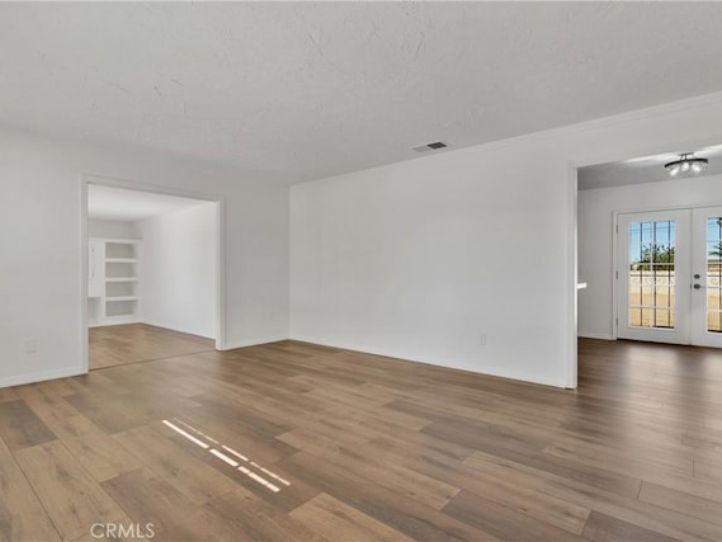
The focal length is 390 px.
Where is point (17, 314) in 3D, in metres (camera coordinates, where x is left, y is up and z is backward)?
(3.42, -0.43, -3.82)

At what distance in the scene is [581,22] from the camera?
2205 mm

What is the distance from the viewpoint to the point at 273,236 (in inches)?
245

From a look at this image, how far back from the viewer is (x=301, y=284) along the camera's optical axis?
6339mm

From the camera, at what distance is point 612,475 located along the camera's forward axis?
2.22m

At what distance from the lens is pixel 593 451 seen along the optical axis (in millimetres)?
2512

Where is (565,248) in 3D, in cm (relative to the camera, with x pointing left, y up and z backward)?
(-201, 22, -389)

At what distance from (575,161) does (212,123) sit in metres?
3.51

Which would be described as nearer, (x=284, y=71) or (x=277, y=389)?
(x=284, y=71)

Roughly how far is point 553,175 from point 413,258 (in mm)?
1832

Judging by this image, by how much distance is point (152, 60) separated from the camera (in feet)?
8.31

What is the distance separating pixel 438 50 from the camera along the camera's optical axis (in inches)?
97.4

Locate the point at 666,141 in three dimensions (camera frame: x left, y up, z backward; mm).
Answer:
(-2590, 1097, -3367)

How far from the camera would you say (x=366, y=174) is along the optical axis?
18.1 feet

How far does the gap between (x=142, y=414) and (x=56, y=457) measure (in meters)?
0.73

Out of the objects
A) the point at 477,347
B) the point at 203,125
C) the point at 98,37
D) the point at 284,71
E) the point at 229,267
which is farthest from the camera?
the point at 229,267

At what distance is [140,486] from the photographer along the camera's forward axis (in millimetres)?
2068

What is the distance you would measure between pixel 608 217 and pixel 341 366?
5309mm

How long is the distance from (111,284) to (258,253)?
16.0 ft

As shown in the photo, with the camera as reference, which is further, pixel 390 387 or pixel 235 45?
pixel 390 387

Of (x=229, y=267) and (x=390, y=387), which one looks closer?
(x=390, y=387)

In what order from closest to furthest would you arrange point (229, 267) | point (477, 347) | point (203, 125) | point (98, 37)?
1. point (98, 37)
2. point (203, 125)
3. point (477, 347)
4. point (229, 267)

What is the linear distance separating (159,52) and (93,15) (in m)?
0.40
